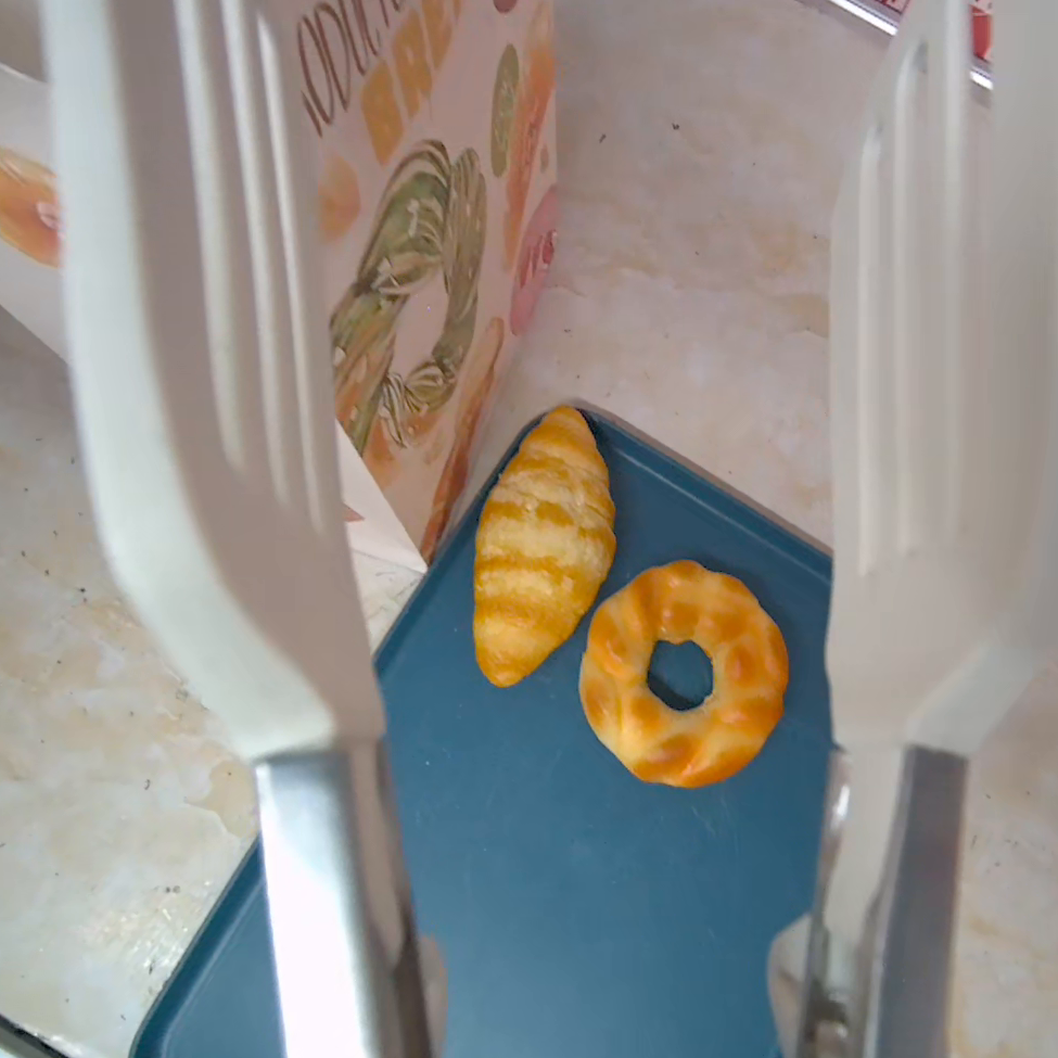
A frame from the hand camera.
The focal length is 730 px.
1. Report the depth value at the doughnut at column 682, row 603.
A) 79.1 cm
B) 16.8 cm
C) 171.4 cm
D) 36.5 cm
D
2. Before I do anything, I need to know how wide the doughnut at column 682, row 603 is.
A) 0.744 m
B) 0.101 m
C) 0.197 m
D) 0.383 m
B
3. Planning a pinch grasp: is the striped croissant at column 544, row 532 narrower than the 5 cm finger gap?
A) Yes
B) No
B
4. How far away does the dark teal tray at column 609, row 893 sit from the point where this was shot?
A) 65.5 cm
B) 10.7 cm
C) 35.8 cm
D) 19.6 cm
C
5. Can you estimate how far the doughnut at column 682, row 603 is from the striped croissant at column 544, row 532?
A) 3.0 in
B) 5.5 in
A
